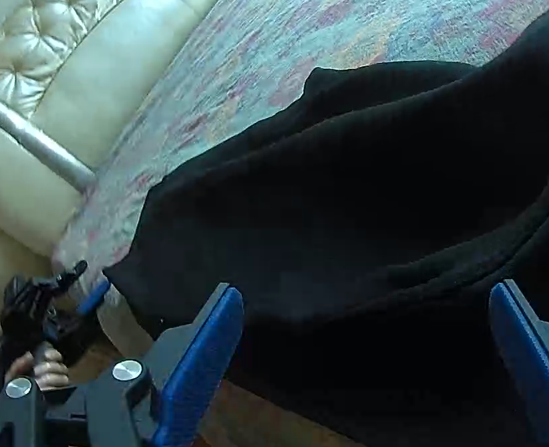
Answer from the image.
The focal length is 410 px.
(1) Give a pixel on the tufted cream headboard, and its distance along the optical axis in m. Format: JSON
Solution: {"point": [99, 2], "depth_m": 1.122}
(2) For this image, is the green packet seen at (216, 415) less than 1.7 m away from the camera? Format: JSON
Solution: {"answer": null}
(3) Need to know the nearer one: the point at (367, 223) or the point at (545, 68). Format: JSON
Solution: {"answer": "point at (545, 68)"}
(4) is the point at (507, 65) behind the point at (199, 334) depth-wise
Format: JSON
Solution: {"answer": true}
